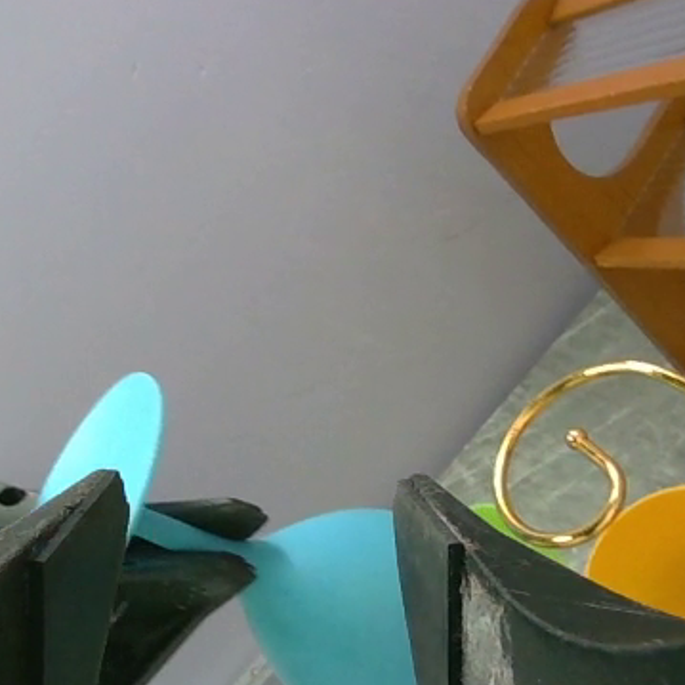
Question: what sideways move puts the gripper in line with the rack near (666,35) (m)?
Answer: Right by 0.187 metres

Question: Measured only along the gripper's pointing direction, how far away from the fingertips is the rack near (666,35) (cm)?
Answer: 28.7 centimetres

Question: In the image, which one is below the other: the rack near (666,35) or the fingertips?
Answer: The fingertips

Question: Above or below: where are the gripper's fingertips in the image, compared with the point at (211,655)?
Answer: Above

